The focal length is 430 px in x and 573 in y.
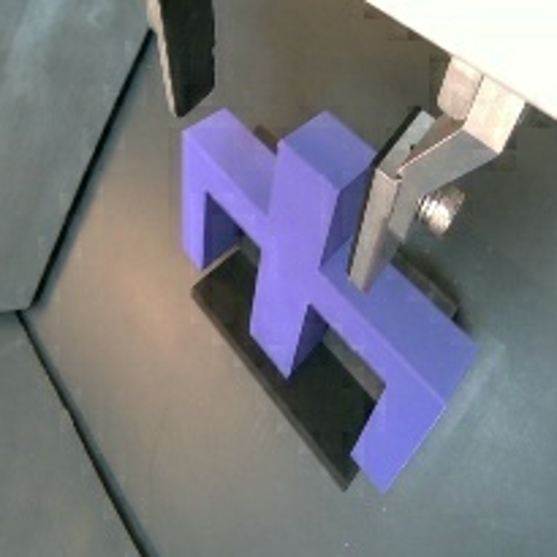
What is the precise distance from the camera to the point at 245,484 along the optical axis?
0.274m

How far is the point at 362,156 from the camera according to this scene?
0.174 meters

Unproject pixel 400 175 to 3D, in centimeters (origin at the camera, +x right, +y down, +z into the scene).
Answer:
(2.8, -1.8, 10.1)

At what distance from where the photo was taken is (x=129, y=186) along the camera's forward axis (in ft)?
1.070

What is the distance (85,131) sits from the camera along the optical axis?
324 millimetres

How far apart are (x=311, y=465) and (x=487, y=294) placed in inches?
4.79

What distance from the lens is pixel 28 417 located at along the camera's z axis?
33.0 centimetres

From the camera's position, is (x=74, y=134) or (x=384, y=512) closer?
(x=384, y=512)

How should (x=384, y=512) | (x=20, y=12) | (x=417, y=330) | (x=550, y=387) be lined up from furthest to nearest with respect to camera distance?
(x=20, y=12)
(x=384, y=512)
(x=550, y=387)
(x=417, y=330)

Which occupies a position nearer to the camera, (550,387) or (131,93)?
(550,387)

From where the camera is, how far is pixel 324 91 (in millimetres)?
263

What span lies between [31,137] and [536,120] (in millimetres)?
340

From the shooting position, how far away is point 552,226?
21.3 cm

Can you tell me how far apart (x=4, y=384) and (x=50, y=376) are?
0.116 ft

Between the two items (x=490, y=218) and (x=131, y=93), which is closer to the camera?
(x=490, y=218)

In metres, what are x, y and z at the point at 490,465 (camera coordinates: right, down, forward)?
(0.105, 0.070, 0.220)

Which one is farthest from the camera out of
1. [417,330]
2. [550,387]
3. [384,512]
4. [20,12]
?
[20,12]

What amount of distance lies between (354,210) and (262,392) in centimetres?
12.5

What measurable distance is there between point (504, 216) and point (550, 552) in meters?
0.121

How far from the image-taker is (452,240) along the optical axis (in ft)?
0.757

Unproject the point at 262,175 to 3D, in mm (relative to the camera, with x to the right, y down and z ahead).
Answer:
(-8, -39, 209)

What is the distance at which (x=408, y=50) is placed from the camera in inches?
9.56

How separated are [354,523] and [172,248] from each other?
18.0 centimetres
